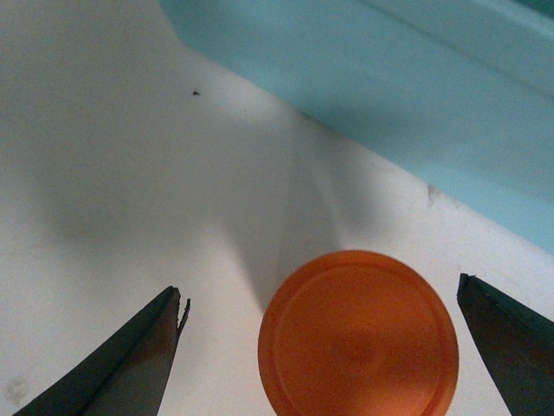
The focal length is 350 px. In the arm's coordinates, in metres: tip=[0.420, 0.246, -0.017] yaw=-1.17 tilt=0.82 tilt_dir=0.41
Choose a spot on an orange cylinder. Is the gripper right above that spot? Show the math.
Orange cylinder: at (358, 334)
Going straight down, the gripper lands at: (304, 289)
Error right in the picture: about 0.011 m
Error up in the picture: about -0.011 m
Picture right, in the arm's axes = (cos(yaw), sin(yaw)) = (cos(-1.17), sin(-1.17)) = (0.390, -0.921)
Picture up, in the arm's axes = (-sin(yaw), cos(yaw)) = (0.921, 0.390)
Move = error right * picture right + error up * picture up = 0.011 * (0.390, -0.921) + (-0.011) * (0.921, 0.390) = (-0.006, -0.014) m
Goal = tip + move = (0.420, 0.246) + (-0.006, -0.014) = (0.414, 0.232) m
Distance to move = sqrt((-0.006)^2 + (-0.014)^2) = 0.015 m
Lined up (within 0.02 m)? 0.015 < 0.02, so yes
